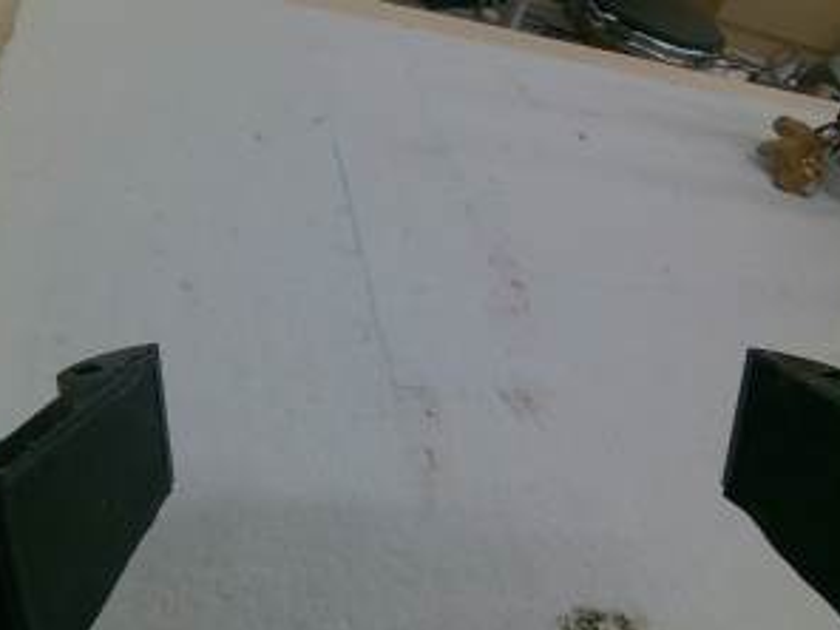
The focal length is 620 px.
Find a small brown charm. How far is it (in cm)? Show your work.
Pixel: (798, 148)
Opposite edges: (764, 142), (822, 171)
Apparent size = sqrt((822 - 764)^2 + (171 - 142)^2) = 65 px
Physical size: about 3.9 cm
Distance = focal length * physical size / apparent size = 620 * 3.9 / 65 = 37.2 cm
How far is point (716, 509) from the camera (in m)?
0.20
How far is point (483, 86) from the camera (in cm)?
34.4
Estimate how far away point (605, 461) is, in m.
0.20
